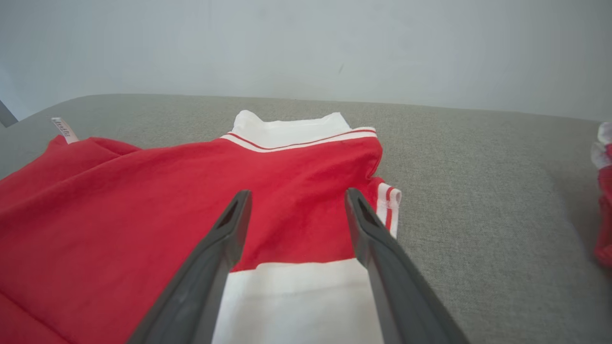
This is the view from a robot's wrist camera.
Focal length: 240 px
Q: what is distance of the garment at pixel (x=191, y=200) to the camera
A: 18.5 cm
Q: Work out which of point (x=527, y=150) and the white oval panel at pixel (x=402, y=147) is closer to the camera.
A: I can't see the white oval panel here.
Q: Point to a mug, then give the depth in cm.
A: I don't see a mug.
